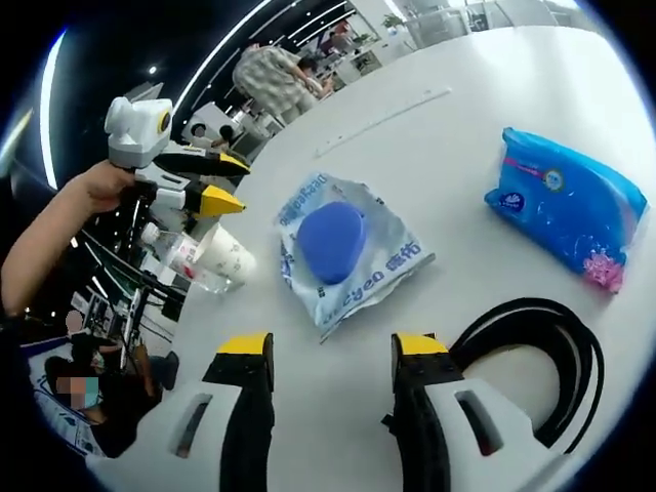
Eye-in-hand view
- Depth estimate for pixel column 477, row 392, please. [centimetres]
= 4.7
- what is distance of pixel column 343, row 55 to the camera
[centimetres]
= 208.8
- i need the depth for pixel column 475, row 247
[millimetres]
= 131
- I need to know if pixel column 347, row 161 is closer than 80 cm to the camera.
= yes
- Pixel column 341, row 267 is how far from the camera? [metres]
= 0.188
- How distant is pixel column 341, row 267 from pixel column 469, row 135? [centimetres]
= 20.5
